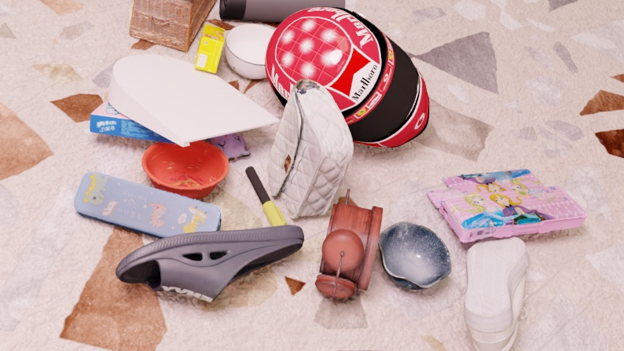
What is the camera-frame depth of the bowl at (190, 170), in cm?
108.4
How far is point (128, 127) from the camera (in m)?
1.109
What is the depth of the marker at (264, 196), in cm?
110.8
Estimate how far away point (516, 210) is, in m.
1.164
